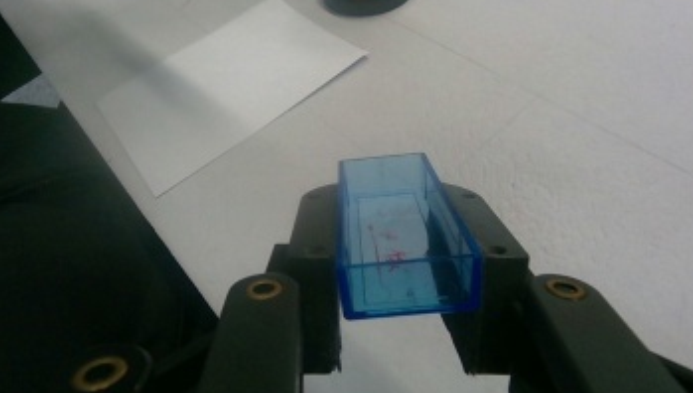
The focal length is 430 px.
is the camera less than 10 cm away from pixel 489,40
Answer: No
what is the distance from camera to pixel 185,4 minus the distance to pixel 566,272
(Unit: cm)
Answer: 16.0 cm
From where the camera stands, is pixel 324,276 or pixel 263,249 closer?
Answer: Pixel 324,276
